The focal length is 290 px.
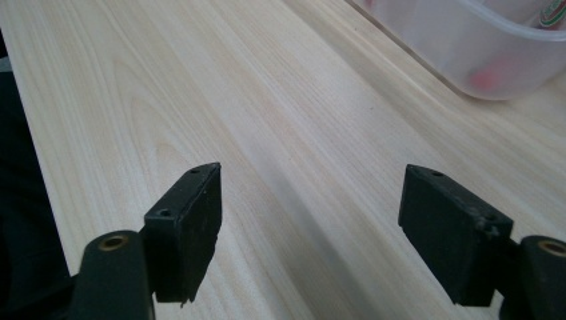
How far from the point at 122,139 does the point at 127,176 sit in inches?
1.04

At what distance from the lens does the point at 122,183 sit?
0.161 metres

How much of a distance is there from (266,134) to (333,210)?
5.5 centimetres

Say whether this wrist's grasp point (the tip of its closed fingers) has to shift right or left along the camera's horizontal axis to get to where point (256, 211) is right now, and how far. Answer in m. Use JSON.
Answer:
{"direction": "left", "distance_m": 0.021}

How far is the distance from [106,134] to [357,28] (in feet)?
0.549

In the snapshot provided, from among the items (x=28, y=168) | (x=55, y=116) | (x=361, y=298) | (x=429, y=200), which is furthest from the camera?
(x=28, y=168)

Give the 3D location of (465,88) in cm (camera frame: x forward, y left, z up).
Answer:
(14.1, -8.9, 3.5)

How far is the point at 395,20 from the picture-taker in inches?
6.03

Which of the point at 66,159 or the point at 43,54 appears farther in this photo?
the point at 43,54

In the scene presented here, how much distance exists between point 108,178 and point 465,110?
0.640 feet

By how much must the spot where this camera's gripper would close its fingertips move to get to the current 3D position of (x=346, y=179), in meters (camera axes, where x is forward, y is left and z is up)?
(0.028, -0.022, -0.003)

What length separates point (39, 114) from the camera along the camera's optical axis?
19.5 centimetres

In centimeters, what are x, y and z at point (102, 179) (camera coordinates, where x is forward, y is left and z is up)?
(16.5, 10.3, -1.1)

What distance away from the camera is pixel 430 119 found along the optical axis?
146 mm

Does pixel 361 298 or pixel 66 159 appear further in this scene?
pixel 66 159

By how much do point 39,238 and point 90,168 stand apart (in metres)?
0.100

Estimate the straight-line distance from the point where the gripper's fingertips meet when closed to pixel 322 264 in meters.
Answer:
0.043

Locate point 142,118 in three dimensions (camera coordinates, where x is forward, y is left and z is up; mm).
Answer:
(178, 86, 26)

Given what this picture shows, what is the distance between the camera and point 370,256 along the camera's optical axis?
0.411 feet

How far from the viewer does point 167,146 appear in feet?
0.546

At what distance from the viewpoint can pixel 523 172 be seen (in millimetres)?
128

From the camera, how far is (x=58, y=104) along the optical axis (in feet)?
0.641

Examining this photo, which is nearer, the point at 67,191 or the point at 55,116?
the point at 67,191

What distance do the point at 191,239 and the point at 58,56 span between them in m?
0.227

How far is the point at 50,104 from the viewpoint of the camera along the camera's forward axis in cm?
19.7

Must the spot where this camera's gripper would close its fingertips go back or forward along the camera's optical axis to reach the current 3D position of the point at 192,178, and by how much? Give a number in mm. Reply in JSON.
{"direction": "back", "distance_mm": 27}

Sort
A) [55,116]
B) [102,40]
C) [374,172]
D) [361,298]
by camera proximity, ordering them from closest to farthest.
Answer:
[361,298]
[374,172]
[55,116]
[102,40]
